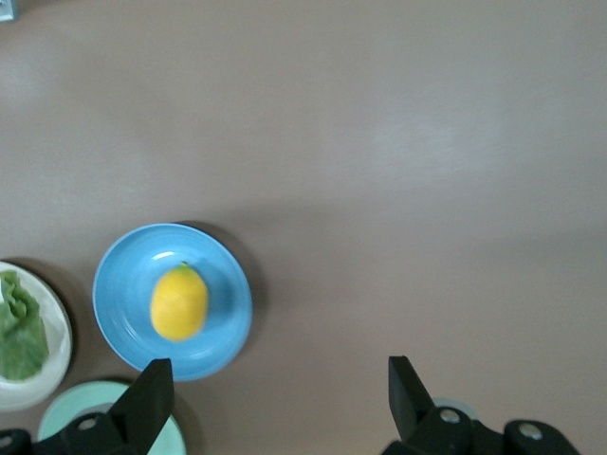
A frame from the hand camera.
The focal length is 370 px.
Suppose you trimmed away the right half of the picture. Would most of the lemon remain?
yes

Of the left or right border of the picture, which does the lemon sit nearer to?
left

